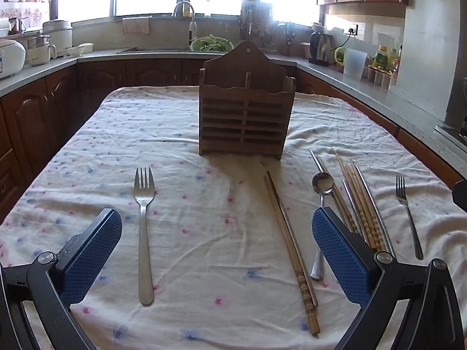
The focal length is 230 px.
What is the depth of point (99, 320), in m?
0.132
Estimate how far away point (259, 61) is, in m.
0.376
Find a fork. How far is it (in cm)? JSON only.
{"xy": [400, 184], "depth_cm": 30.7}
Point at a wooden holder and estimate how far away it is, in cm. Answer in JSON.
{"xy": [246, 93], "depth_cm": 33.8}
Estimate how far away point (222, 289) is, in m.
0.179
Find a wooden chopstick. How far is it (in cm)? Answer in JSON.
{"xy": [308, 296], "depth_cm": 16.6}
